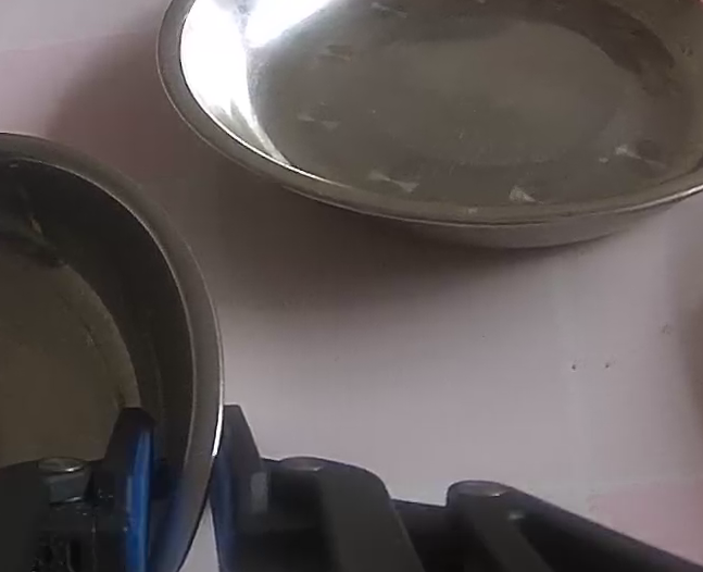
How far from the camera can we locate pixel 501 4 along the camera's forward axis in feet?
0.90

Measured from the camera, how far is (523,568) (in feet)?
0.25

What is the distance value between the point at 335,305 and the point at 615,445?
0.08 m

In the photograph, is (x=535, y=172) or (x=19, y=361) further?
(x=535, y=172)

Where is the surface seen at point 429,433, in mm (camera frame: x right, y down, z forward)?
(18, 32, 174)

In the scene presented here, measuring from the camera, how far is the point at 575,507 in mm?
159

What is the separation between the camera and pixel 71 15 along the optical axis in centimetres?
32.4

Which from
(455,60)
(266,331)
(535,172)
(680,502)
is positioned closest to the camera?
(680,502)

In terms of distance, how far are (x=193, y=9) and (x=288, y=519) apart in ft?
0.62

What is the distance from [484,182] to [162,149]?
10.2 cm

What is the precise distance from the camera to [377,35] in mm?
269

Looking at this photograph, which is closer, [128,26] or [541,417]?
[541,417]

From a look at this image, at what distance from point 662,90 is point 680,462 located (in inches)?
4.81

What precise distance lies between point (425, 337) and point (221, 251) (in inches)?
2.44

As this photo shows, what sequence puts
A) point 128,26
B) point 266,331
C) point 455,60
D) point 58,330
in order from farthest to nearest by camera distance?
point 128,26 → point 455,60 → point 266,331 → point 58,330

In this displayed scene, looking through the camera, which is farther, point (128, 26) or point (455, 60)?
point (128, 26)

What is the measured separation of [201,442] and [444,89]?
158 mm

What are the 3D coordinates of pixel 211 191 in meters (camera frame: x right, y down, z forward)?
(-0.041, -0.028, 0.234)

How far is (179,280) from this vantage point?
149 millimetres

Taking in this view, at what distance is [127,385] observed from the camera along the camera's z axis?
0.537 ft

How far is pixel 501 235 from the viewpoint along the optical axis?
177mm

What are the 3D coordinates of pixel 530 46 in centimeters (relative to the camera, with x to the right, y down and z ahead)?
(6.2, -7.8, 25.9)

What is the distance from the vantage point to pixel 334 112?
0.806ft
